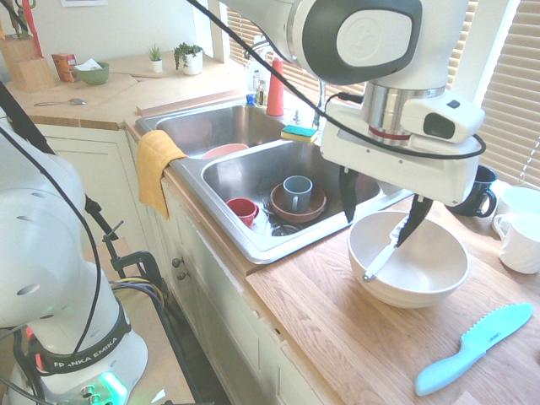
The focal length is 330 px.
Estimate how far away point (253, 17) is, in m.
0.38
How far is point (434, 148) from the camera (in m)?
0.37
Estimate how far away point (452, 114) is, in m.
0.33
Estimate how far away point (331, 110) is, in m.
0.45
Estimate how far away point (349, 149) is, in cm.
44.9
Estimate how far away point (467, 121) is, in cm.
33.0
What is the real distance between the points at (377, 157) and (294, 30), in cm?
19.0
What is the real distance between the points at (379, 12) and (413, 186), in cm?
20.8
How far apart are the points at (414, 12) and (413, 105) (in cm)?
9.1
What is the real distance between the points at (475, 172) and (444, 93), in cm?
9.3
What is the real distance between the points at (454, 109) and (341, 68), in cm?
13.5
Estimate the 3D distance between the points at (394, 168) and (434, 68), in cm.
12.2
